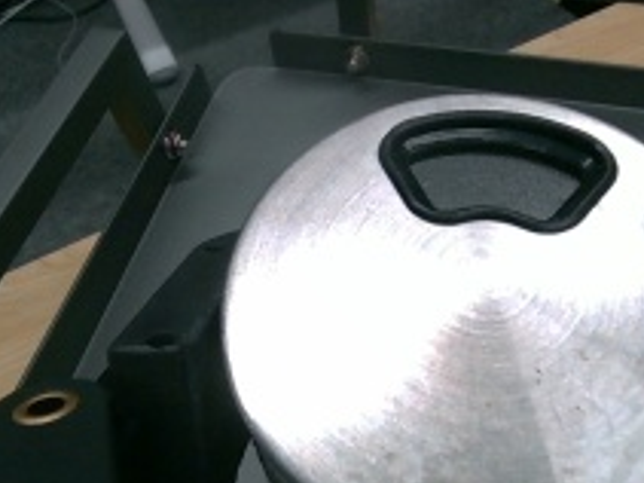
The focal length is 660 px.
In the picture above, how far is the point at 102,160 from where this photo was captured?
177.4 centimetres

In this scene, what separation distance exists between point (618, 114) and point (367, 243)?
281 mm

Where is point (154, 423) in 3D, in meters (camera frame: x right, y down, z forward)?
(-0.018, 0.020, 0.076)

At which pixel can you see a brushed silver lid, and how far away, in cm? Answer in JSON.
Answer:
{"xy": [489, 362], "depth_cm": 6.9}

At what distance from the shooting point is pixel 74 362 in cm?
28.2

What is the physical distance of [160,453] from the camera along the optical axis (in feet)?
0.254

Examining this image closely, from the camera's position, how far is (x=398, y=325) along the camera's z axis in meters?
0.073

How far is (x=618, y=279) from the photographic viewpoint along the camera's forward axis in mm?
73

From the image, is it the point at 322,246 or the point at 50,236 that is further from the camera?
the point at 50,236

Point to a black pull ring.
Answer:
(499,166)

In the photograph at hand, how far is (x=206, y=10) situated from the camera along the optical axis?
87.40 inches

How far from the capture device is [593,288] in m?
0.073

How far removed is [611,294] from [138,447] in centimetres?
5.6

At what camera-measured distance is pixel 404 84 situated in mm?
341

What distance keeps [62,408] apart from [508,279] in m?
0.049

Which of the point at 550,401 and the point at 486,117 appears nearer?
the point at 550,401

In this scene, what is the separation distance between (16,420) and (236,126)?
11.11 inches

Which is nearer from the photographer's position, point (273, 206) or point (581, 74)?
point (273, 206)

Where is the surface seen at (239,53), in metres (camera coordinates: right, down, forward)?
(-0.243, -0.567, 2.034)
